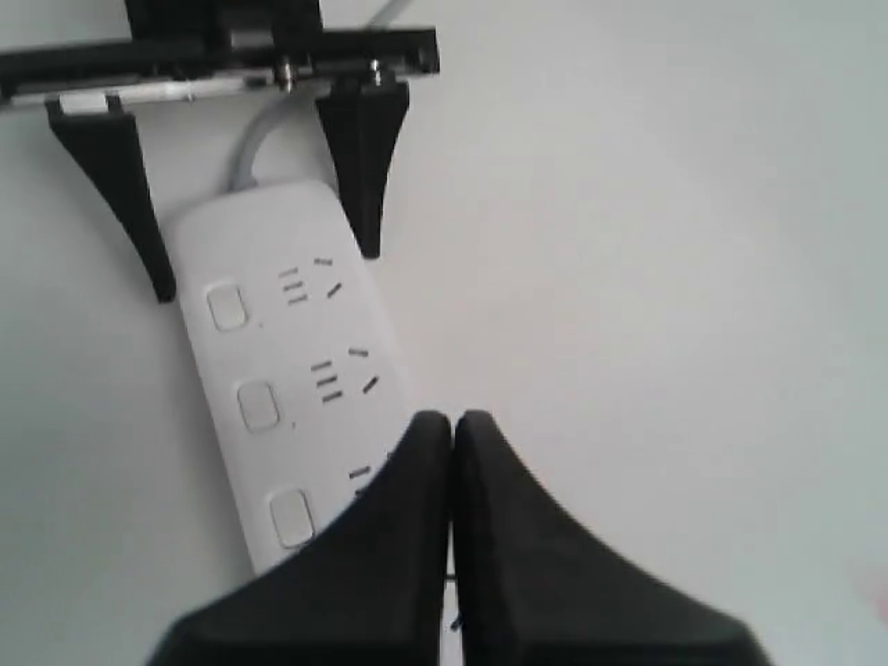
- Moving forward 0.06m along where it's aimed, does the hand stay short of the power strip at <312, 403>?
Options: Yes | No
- Yes
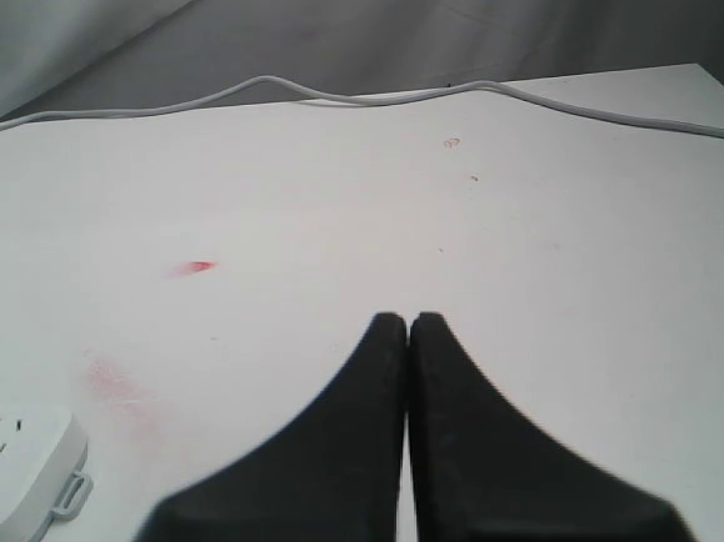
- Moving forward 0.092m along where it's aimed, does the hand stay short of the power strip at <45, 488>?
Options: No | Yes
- Yes
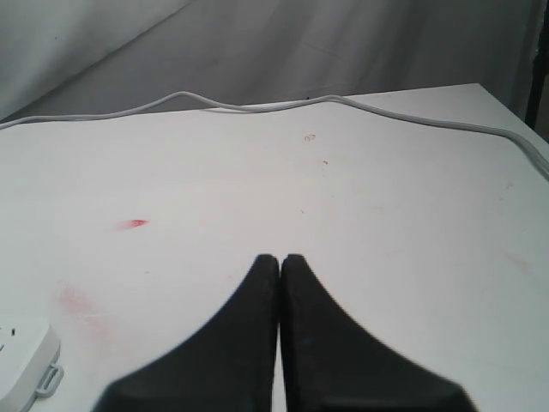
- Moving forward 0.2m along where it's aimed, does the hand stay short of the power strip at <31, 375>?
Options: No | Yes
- No
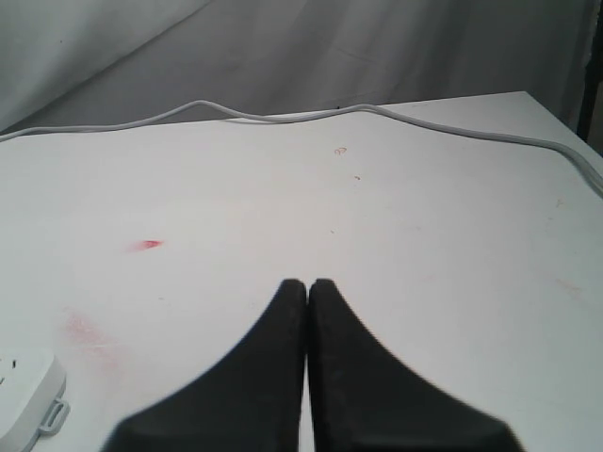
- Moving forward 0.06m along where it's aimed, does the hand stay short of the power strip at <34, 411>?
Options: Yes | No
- Yes
